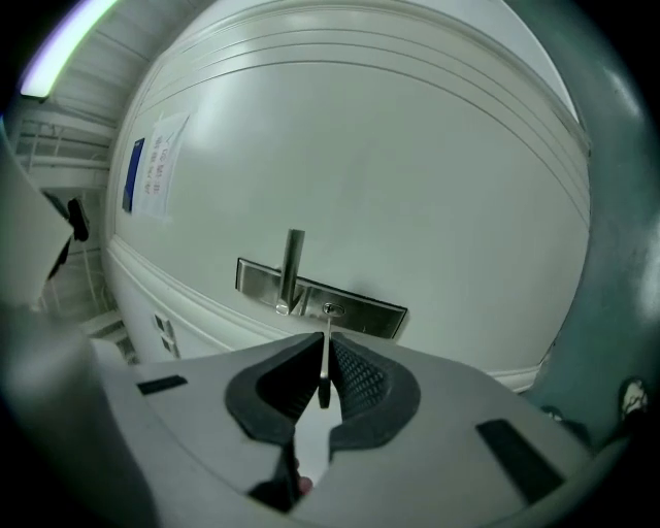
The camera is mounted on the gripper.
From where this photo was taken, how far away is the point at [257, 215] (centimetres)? approx. 25.3cm
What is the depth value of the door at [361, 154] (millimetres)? approx. 212mm
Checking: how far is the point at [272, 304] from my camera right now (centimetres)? approx. 27.5cm
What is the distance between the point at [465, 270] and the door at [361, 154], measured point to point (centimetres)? approx. 26.4cm
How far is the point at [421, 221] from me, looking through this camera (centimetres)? approx. 22.0cm
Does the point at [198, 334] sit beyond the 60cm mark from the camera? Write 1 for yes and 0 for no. 0
